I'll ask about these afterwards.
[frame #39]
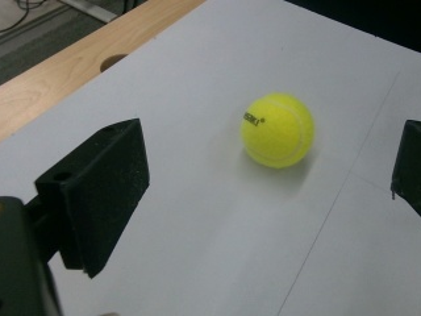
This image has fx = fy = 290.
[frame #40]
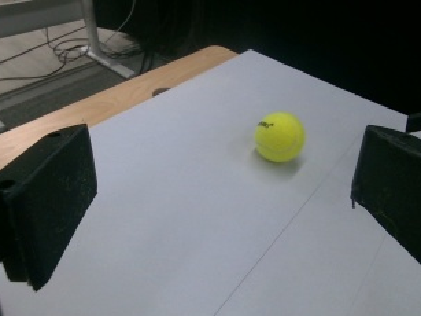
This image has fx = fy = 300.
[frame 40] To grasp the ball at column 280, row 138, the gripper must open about six centimetres.
